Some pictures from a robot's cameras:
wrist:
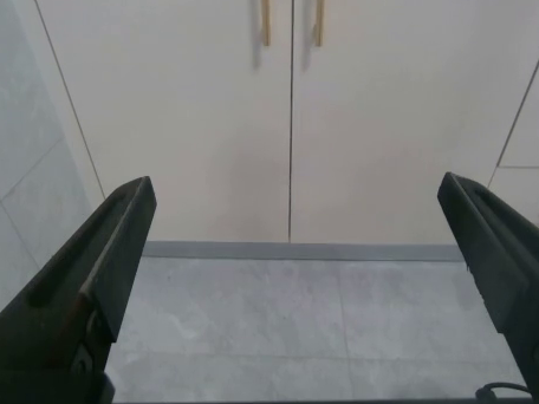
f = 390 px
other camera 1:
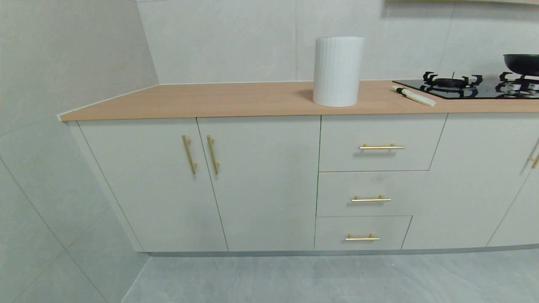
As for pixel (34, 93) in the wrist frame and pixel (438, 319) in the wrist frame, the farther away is pixel (438, 319) in the wrist frame.
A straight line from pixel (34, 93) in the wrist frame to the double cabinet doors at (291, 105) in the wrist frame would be 17.9 inches long.
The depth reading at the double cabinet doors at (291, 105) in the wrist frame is 27.6 inches.
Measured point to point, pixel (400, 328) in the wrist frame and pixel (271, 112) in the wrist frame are 22.1 inches apart.
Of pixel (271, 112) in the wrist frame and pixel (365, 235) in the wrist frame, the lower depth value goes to pixel (271, 112) in the wrist frame.
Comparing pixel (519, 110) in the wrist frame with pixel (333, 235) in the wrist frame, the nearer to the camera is pixel (519, 110) in the wrist frame.
